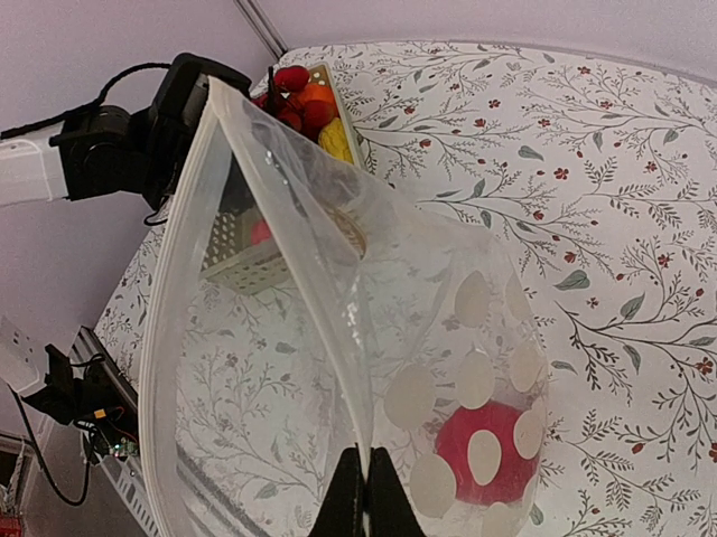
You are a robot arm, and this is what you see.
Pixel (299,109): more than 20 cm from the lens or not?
yes
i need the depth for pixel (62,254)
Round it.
Somewhere near 0.54 m.
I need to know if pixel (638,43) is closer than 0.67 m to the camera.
yes
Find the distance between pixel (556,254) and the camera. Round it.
0.33 m or so.
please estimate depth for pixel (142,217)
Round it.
It's roughly 0.66 m from the lens.
